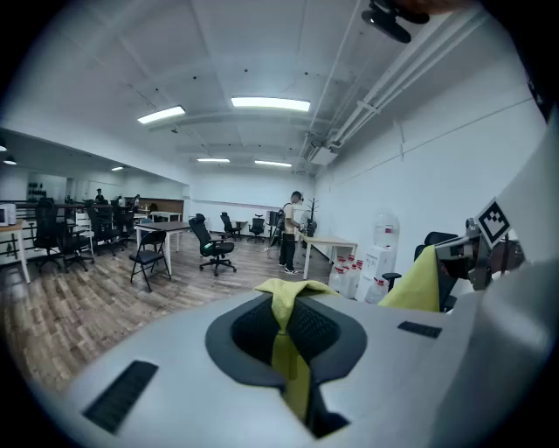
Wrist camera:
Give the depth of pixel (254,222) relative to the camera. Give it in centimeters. Its depth is about 539.9 centimeters.
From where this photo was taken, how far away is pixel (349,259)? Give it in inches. It's roughly 85.2 inches from the lens.
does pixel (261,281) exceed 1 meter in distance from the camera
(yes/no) yes
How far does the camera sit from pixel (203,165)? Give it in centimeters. Its depth is about 523.7 centimeters.
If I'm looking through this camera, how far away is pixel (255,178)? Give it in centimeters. Somewhere near 543.6 centimeters.
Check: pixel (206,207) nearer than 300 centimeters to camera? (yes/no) no
